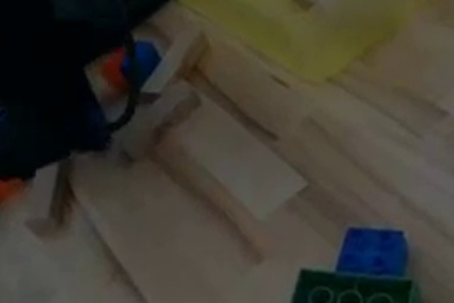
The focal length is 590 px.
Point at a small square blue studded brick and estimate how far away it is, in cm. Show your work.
Position in the image: (375, 247)
Edges: (340, 249), (408, 254)
Apparent size = √((408 − 340)² + (254 − 249)²) = 68 px
True size ≈ 3.7 cm
Distance from the camera = focal length × true size / apparent size = 590 × 3.7 / 68 = 32.1 cm
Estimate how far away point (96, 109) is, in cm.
47.1
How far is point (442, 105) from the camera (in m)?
0.39
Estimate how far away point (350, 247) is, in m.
0.33
